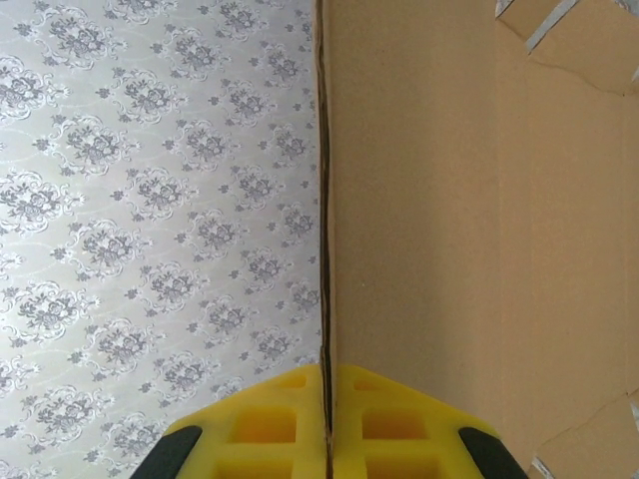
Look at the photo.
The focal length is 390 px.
**For this photo, is pixel [12, 194] or pixel [294, 295] closer to the camera?**
pixel [12, 194]

**If I'm looking through this camera, how far away is pixel [585, 271]? Give it in centimetres.**
34.0 cm

**Pixel [243, 26] — depth? Give it in centimetres.**
53.7 cm

**How far back from the lens is pixel [194, 122]? Give it in centimetres.**
50.1 cm

**Guess how far pixel [183, 248] is from the lens. Give it in centimetres.**
49.6 cm

**Is distance camera to pixel [574, 117] smaller than 10 cm?**
nope

**Any idea how far pixel [12, 194] is from pixel [183, 248]? Give it in centimetres.**
18.2 cm

**Measure pixel [574, 117] to pixel [194, 122], straight line. Give it in centimetres.**
41.9 cm

